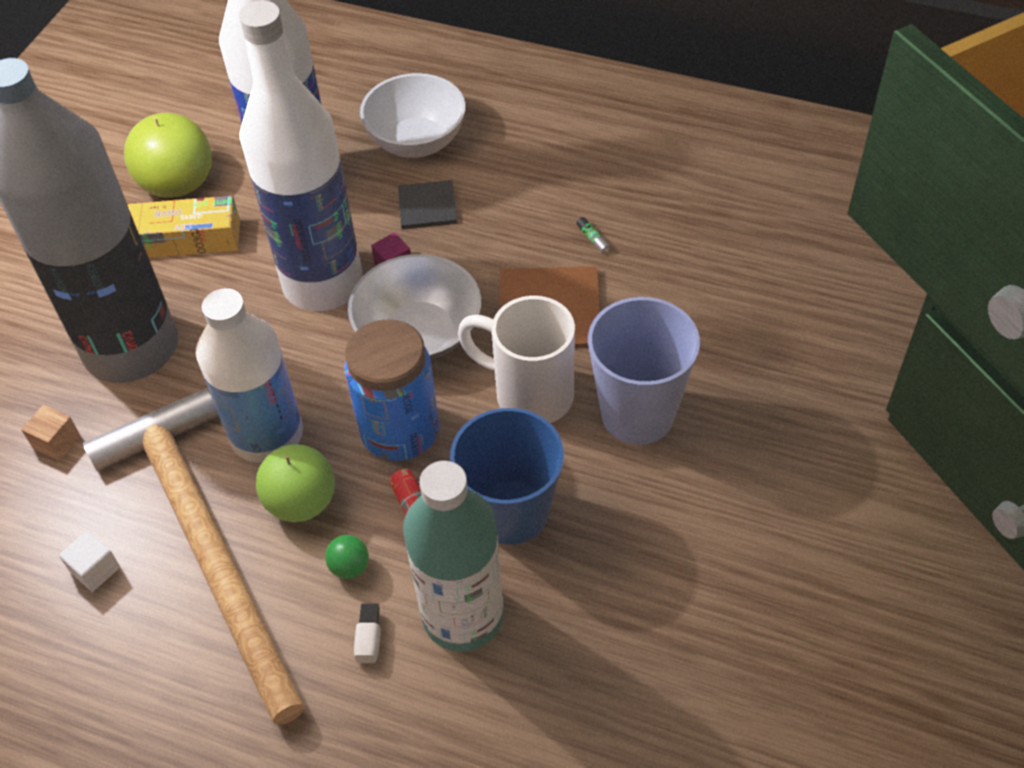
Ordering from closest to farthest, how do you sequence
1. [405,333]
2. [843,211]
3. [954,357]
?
[954,357] < [405,333] < [843,211]

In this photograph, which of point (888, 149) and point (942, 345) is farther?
point (942, 345)

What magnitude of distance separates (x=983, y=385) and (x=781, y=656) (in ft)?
0.813

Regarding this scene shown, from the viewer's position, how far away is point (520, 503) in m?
0.935

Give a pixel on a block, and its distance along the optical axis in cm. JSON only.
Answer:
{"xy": [51, 432], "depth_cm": 105.3}

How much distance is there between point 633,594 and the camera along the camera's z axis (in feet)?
3.213

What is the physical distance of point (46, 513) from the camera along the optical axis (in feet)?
3.416

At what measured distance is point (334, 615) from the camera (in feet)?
3.207

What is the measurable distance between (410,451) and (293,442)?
10.2 cm

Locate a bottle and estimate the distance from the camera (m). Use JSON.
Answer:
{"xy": [247, 378], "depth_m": 0.971}

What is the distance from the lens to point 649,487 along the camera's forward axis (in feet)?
3.397

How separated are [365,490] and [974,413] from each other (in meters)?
0.480

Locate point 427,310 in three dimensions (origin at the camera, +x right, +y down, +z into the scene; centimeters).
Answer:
(-7.7, -6.7, 114.9)

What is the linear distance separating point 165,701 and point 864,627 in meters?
0.527

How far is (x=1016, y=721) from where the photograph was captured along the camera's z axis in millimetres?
909

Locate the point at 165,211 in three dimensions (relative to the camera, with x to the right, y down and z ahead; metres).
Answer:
(-0.327, -0.163, 1.194)

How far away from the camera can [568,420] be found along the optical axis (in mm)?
1077

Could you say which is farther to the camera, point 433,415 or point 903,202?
point 433,415

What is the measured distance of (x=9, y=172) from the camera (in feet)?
3.035
